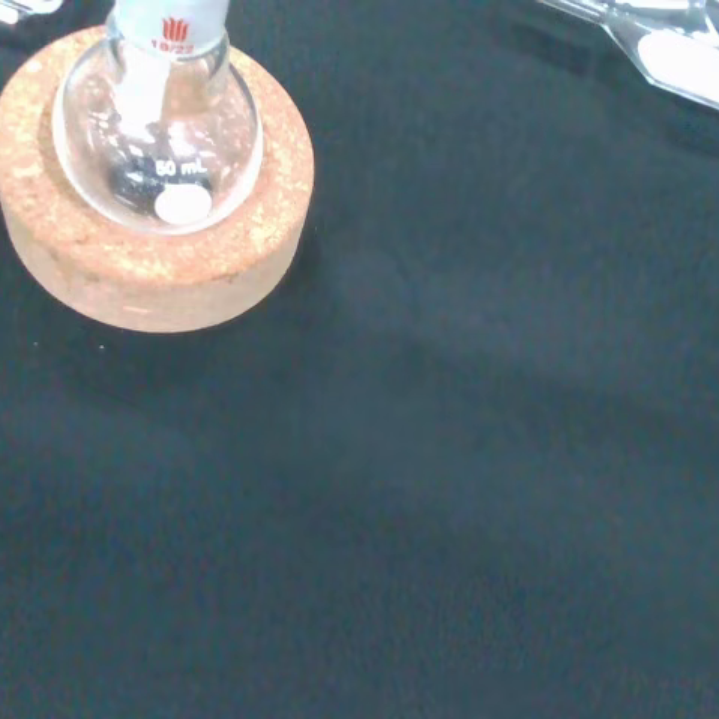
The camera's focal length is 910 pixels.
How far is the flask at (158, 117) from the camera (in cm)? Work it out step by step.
Real size ≈ 4.8 cm
Edges: (51, 117), (258, 117)
Size in pixels = 258 - 51 = 207 px
Depth = focal length · real size / size in pixels = 910 · 4.8 / 207 = 21.1 cm
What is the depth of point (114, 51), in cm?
20.4
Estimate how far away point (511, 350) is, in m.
0.277
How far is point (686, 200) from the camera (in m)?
0.322
